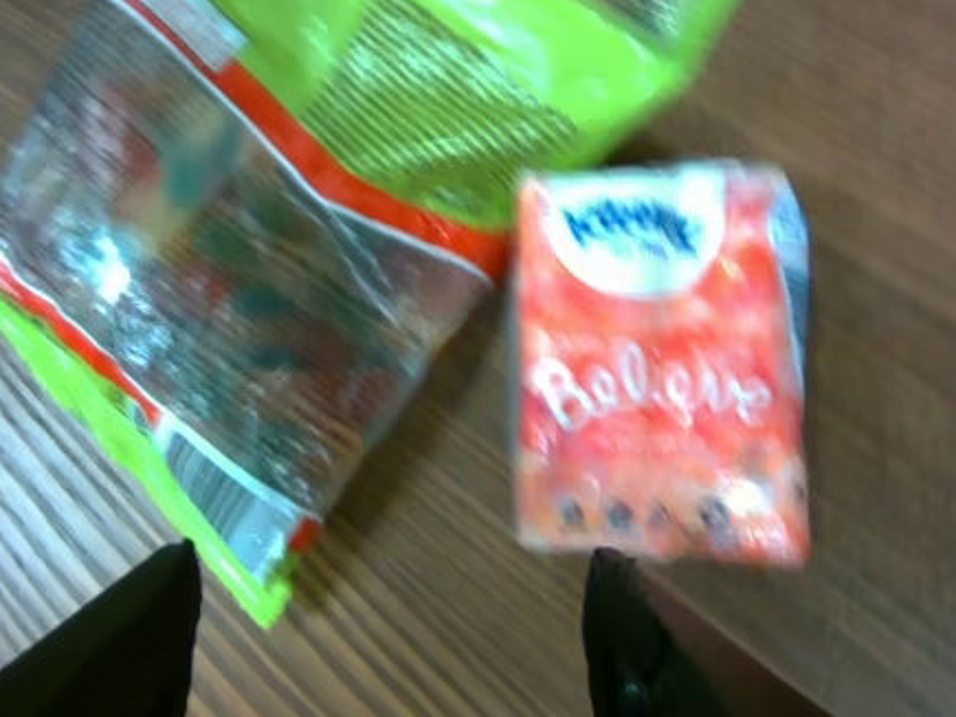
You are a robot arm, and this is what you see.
Q: how far are the fingertips from the green snack bag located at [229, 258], in m?
0.088
